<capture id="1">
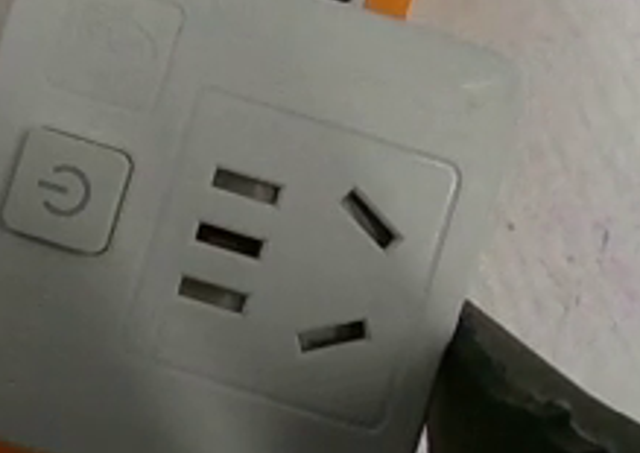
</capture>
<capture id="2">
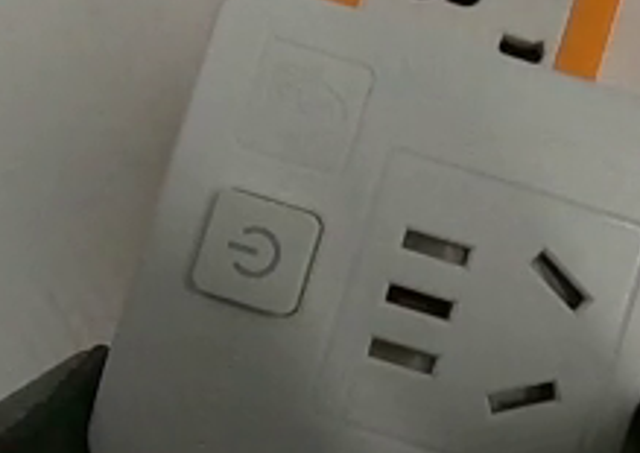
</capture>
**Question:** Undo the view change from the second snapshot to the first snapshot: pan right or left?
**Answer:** left

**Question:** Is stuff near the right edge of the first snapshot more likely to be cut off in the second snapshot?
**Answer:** yes

